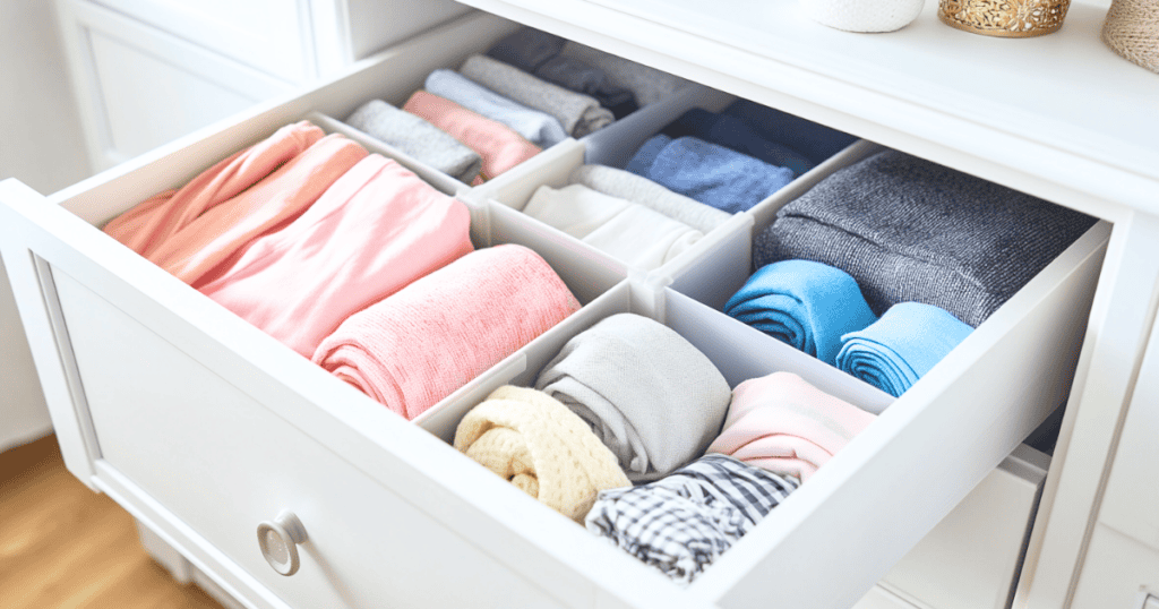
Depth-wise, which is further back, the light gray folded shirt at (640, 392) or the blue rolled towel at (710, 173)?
I'd go with the blue rolled towel.
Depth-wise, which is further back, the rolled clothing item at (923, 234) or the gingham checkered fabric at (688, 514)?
I'd go with the rolled clothing item.
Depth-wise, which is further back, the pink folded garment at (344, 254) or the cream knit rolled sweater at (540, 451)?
I'd go with the pink folded garment.
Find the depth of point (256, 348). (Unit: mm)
About 945mm.
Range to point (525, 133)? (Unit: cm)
Its depth is about 129.7cm.
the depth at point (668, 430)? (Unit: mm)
Somewhere near 988mm.
